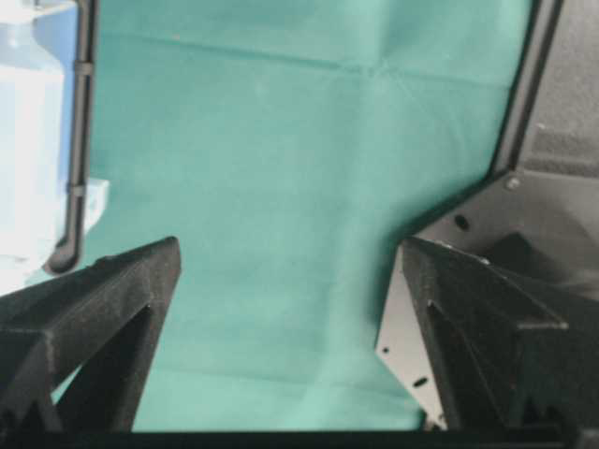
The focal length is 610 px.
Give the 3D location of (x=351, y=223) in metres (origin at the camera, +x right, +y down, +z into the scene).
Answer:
(0.038, -0.006, 0.419)

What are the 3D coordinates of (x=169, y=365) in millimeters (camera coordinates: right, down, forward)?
(-96, 101, 462)

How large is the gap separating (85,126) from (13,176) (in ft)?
0.212

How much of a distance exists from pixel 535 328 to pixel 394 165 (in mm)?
319

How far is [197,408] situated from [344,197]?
20.6cm

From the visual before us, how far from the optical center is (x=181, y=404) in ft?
1.561

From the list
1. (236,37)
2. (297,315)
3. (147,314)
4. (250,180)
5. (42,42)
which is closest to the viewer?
(147,314)

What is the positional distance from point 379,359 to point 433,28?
240 millimetres

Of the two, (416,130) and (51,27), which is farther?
(416,130)

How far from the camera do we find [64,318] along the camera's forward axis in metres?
0.097

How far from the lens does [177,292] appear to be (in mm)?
438

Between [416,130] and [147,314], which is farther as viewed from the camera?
[416,130]

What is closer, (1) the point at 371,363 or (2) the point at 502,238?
(2) the point at 502,238

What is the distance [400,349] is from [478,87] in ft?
0.613

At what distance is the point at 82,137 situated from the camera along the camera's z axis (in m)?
0.289

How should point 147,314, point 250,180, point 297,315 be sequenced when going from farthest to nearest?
point 297,315, point 250,180, point 147,314

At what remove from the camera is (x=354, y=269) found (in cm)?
43.2

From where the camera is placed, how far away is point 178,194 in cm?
40.9

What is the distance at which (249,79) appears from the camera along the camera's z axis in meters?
0.381

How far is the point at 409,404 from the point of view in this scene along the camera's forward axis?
18.79 inches

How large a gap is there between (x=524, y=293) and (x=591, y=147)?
0.339 meters

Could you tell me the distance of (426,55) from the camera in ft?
1.234

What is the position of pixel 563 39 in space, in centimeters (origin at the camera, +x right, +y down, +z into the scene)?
(16.4, -11.8, 37.1)
